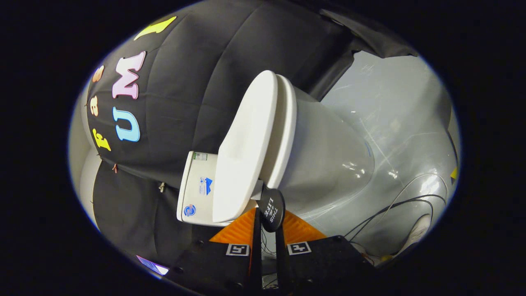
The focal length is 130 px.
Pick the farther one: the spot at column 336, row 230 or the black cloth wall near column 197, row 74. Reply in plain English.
Of the spot at column 336, row 230 and the black cloth wall near column 197, row 74, the more remote from the camera is the black cloth wall near column 197, row 74.

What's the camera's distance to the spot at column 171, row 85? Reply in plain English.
The spot at column 171, row 85 lies at roughly 0.453 meters from the camera.

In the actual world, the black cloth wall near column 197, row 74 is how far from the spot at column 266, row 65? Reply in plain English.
Measured in 3D, the distance from the black cloth wall near column 197, row 74 to the spot at column 266, row 65 is 0.318 meters.

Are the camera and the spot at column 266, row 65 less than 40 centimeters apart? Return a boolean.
False

